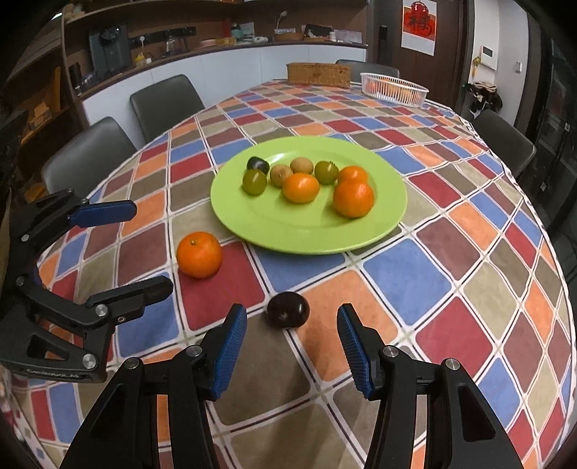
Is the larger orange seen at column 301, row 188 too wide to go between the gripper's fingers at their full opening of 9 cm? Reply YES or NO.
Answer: NO
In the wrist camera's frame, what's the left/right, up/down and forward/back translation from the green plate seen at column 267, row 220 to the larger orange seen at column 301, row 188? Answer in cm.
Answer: Right by 3.2 cm, up by 3.3 cm, forward by 0.7 cm
